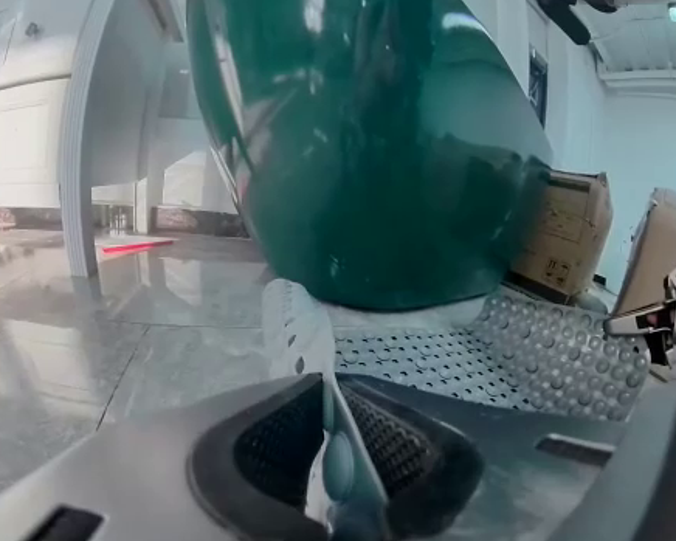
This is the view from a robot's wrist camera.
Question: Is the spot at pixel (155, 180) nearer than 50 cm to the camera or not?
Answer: no

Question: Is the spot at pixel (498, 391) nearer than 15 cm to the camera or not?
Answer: no

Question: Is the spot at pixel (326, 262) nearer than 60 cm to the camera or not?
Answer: yes

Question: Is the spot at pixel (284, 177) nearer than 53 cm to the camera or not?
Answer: yes

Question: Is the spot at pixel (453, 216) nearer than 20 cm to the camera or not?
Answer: no

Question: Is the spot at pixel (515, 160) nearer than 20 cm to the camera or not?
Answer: no

